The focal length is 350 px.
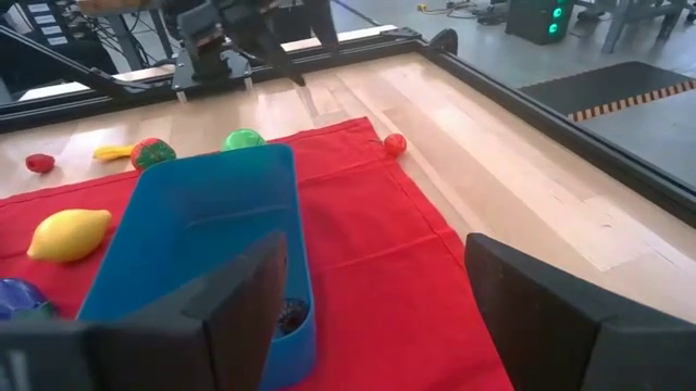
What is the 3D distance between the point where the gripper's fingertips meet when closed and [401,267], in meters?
0.18

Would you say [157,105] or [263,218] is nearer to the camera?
[263,218]

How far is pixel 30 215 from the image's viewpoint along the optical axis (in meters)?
0.37

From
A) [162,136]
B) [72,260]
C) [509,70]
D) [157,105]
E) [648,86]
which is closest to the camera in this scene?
[72,260]

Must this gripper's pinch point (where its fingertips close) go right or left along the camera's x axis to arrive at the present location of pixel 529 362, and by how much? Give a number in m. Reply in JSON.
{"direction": "right", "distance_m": 0.029}

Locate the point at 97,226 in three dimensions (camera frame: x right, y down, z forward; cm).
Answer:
(-21.8, 2.8, 30.7)

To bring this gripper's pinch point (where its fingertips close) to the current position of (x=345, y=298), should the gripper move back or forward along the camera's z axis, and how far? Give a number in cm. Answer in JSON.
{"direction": "forward", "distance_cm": 15.1}

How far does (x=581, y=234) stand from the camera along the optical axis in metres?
0.29

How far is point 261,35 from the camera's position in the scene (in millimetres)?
327

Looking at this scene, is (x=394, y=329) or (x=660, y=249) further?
(x=660, y=249)

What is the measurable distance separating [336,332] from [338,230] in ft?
0.32

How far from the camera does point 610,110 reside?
6.985ft

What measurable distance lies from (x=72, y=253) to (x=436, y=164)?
1.156ft

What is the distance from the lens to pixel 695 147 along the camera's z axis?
5.861 feet

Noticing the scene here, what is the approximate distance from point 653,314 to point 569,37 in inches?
154.82

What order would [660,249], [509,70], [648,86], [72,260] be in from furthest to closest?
[509,70] → [648,86] → [72,260] → [660,249]

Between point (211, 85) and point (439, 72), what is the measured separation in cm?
37.3

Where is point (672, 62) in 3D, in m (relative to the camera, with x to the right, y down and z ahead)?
(2.376, -0.966, 2.552)

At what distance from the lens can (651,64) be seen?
2550mm

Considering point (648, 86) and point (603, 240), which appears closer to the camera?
point (603, 240)

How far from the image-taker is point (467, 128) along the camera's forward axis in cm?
43.4

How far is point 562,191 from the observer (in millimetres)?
333

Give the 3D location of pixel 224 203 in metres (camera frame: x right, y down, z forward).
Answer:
(-0.116, 0.008, 0.336)

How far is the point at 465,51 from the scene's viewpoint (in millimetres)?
3094

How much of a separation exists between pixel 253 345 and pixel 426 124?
1.350ft

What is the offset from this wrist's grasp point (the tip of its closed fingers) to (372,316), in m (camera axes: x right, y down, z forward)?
(0.008, 0.067, 0.138)

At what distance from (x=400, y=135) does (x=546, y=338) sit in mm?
341
